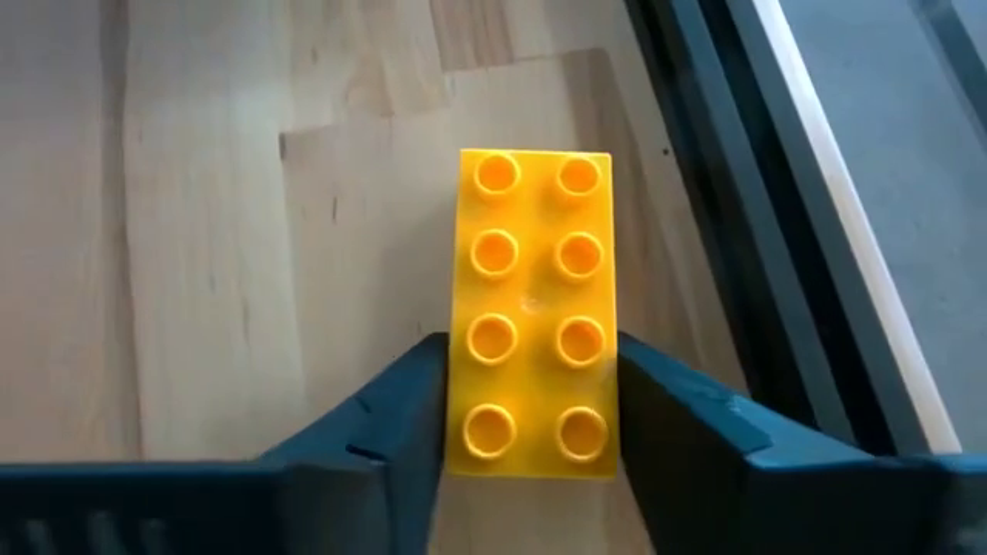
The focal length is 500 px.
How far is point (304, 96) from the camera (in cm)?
12.3
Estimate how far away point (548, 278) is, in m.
0.094
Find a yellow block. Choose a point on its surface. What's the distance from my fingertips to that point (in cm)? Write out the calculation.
Where the fingertips would meet: pixel (539, 360), depth ≈ 10.9 cm
Yellow block: pixel (532, 339), depth ≈ 9.2 cm
Forward = object depth - fingertip depth = 9.2 - 10.9 = -1.7 cm
Right of the fingertips ≈ -0.3 cm
Down from the fingertips ≈ -0.7 cm
Total distance = √(forward² + right² + down²) = √((-1.7)² + (-0.3)² + (-0.7)²) = 1.9 cm
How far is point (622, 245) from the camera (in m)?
0.114
